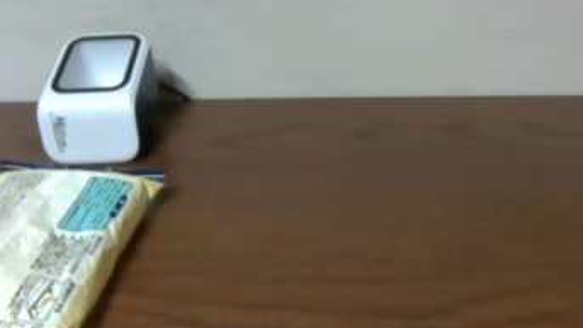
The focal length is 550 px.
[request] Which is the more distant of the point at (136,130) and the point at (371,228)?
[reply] point at (136,130)
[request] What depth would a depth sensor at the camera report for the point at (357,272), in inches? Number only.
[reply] 14.1
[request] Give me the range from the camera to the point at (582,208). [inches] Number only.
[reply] 15.8
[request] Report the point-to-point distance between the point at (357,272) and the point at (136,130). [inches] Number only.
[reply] 9.7
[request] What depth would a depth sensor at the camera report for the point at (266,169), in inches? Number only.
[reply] 19.2
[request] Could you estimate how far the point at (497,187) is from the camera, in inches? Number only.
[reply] 17.0
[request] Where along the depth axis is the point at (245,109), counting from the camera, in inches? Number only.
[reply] 23.7
